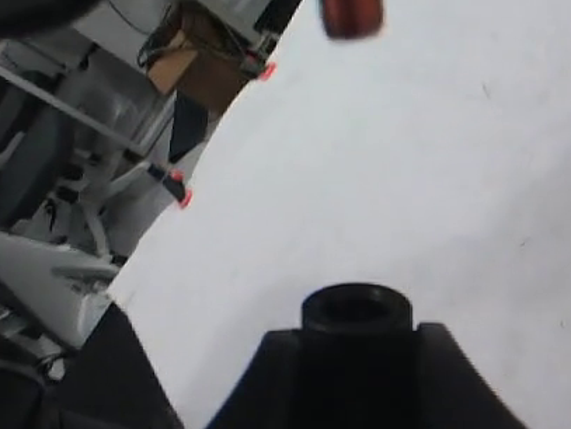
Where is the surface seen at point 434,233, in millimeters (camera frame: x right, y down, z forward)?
(86, 11, 396)

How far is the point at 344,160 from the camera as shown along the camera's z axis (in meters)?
0.49

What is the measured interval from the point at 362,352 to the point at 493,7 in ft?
1.27

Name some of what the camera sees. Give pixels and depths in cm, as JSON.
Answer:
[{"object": "sleeve", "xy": [355, 414], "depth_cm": 10.4}]

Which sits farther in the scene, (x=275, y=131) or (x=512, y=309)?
(x=275, y=131)

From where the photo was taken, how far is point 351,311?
114 mm

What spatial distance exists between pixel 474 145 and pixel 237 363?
218mm

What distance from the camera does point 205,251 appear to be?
0.57m

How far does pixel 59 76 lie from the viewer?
2.46 metres

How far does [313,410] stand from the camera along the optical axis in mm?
107

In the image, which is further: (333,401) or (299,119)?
(299,119)

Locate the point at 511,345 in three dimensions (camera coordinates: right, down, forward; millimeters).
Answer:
(109, 63, 329)

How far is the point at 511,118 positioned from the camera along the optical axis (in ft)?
1.26

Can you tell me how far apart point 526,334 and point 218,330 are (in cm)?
25.2

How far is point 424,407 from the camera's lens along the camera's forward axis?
92 millimetres

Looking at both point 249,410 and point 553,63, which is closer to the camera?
point 249,410

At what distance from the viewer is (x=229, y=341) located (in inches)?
19.66

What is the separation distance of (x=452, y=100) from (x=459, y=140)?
1.32 inches
